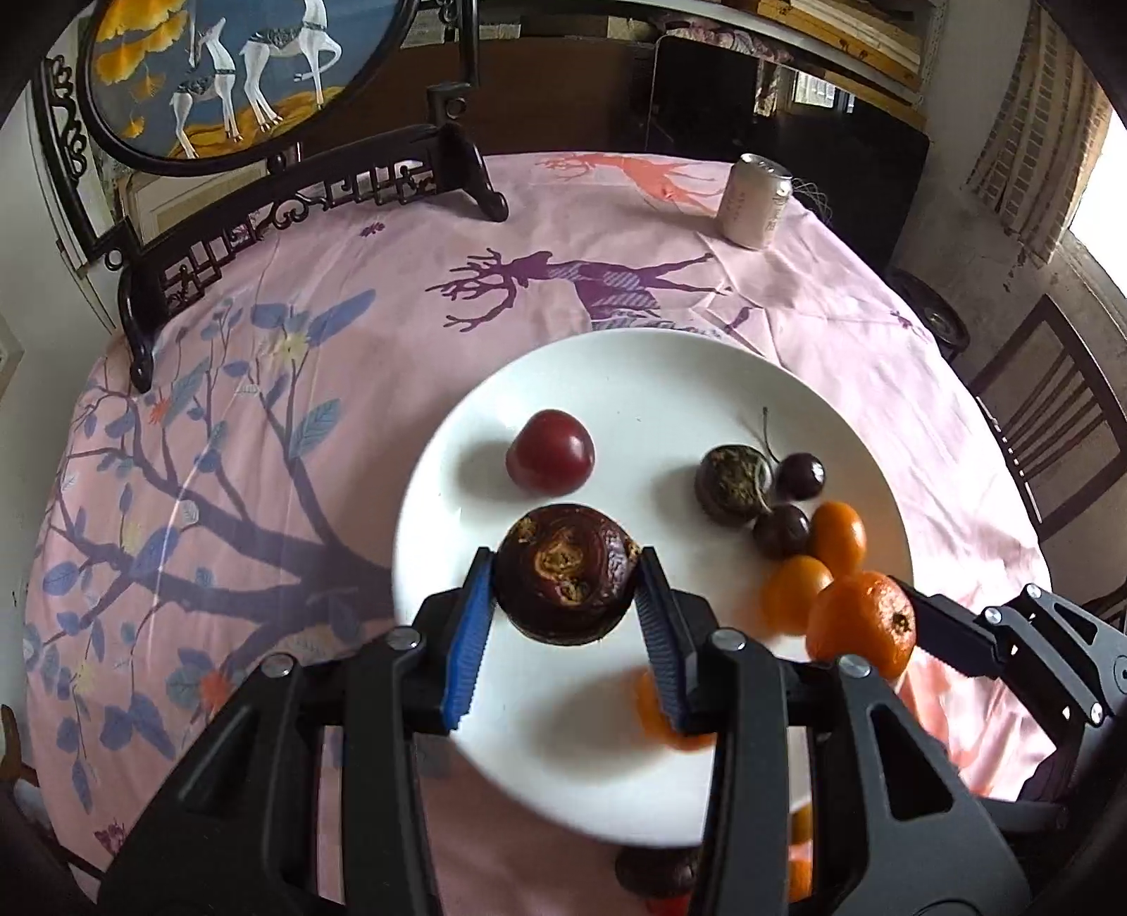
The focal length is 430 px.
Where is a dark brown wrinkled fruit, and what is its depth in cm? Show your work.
Position in the image: (568, 582)
Edges: (495, 561), (627, 587)
Span in pixels = √((627 - 495)² + (587 - 561)²) = 135 px
Physical span ≈ 3.5 cm
Depth = focal length · physical span / span in pixels = 430 · 3.5 / 135 = 11.1 cm
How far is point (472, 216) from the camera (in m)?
0.369
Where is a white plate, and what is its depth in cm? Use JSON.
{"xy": [634, 367], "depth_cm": 24.2}
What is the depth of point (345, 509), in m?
0.203
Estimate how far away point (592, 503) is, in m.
0.210
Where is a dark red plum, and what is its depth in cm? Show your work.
Position in the image: (550, 452)
Edges: (527, 490), (579, 421)
Span in pixels = √((579 - 527)² + (490 - 421)²) = 86 px
Physical span ≈ 3.9 cm
Depth = focal length · physical span / span in pixels = 430 · 3.9 / 86 = 19.5 cm
